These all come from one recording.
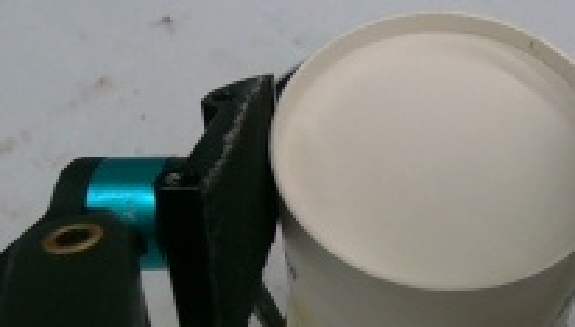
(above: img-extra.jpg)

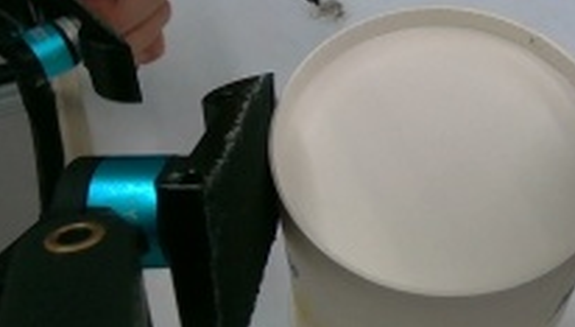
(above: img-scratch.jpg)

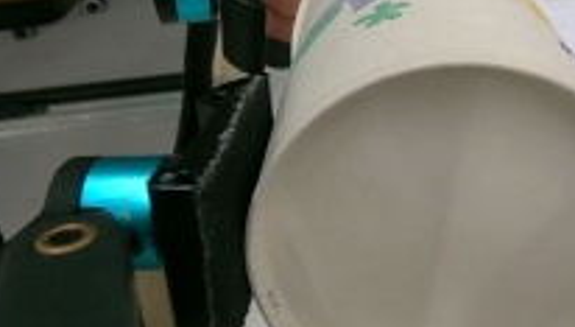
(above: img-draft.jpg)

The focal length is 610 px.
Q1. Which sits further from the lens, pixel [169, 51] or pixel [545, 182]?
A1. Pixel [169, 51]

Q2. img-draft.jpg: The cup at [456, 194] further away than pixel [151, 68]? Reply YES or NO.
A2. NO

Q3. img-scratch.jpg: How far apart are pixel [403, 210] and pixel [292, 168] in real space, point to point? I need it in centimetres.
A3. 1.9cm

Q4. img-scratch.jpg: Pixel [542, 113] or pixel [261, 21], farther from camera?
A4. Pixel [261, 21]

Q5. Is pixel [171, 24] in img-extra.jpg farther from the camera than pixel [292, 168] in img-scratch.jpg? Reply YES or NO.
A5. YES

